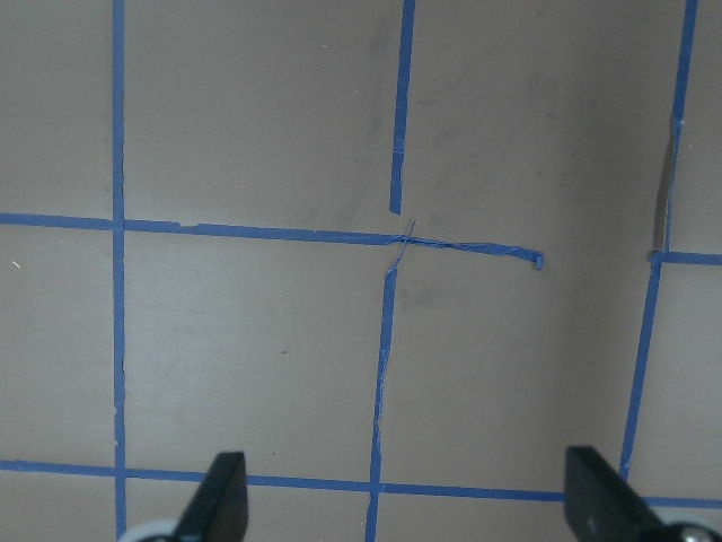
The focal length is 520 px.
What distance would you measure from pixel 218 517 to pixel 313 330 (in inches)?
14.31

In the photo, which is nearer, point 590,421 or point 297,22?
point 297,22

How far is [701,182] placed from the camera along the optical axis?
18.05 inches

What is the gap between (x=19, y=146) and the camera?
456 mm

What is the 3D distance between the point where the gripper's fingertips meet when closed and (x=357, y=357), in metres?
0.33

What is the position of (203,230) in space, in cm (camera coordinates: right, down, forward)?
(-14.2, -3.7, 46.7)

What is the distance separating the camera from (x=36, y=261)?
472mm

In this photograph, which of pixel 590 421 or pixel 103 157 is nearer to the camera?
pixel 103 157

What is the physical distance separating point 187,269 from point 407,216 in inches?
8.01

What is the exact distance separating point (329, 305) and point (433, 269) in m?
0.10

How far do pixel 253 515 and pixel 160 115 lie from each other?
38.3 centimetres

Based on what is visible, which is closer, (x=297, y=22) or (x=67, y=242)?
(x=297, y=22)

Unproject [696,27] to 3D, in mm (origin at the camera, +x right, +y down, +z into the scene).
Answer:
(282, -207, 438)

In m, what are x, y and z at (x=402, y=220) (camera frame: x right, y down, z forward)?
(0.035, -0.046, 0.465)

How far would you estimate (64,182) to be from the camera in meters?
0.46

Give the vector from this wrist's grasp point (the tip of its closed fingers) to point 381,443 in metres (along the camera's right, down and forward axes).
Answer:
(0.006, 0.104, 0.337)

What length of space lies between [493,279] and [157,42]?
0.36m

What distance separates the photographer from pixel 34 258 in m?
0.47

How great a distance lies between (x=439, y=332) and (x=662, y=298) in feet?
0.67

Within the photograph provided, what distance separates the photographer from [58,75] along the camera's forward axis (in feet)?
1.47

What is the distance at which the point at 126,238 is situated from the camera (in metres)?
0.47

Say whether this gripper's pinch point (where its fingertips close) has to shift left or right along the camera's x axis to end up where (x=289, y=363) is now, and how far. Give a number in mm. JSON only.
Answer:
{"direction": "left", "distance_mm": 80}

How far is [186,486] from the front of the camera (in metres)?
0.51

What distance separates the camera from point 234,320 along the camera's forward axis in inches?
18.89

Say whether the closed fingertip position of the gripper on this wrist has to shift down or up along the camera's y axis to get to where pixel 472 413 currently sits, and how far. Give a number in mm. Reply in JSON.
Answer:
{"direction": "down", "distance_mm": 75}
